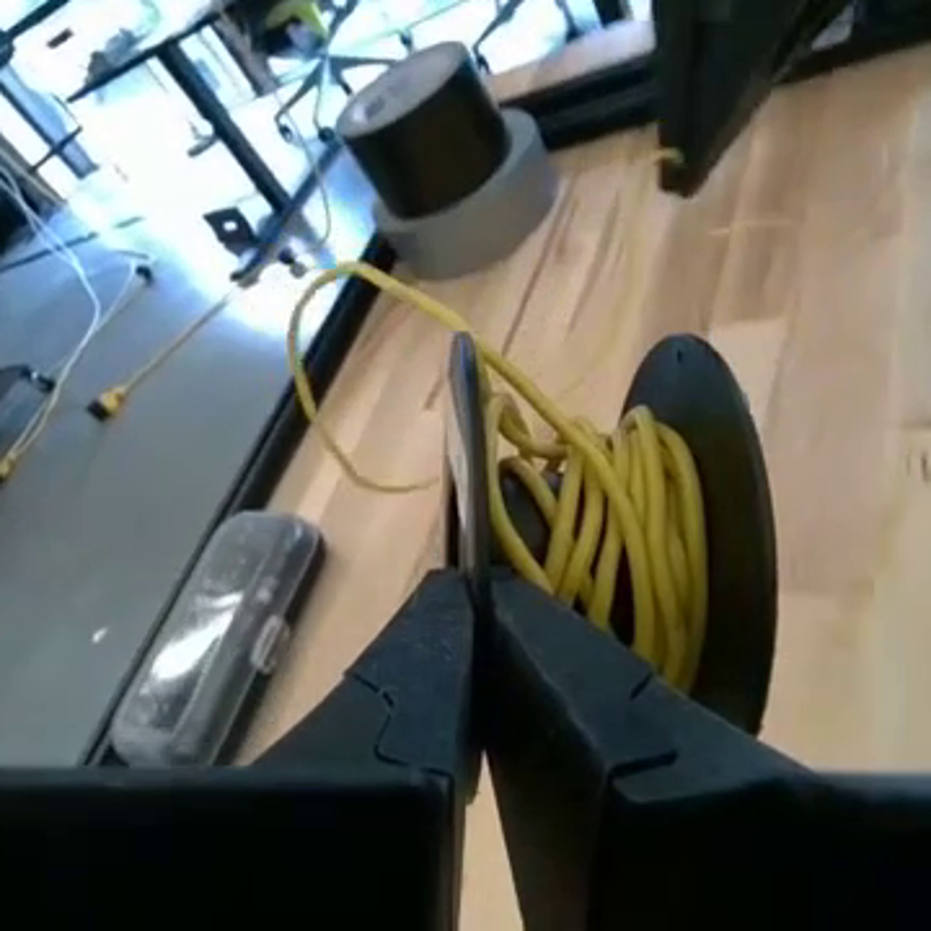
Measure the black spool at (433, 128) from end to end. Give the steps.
Physical size ≈ 10.5 cm
Opposite edges: (362, 171), (491, 94)
Size in pixels = √((491 − 362)² + (171 − 94)²) = 150 px
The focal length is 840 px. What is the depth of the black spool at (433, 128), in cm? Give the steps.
Distance = focal length × physical size ÷ size in pixels = 840 × 10.5 ÷ 150 = 58.8 cm
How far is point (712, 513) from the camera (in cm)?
12.4
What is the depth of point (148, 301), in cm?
352.0
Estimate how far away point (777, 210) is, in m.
0.505
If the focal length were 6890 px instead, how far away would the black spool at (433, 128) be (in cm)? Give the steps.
Distance = focal length × physical size ÷ size in pixels = 6890 × 10.5 ÷ 150 = 482.3 cm
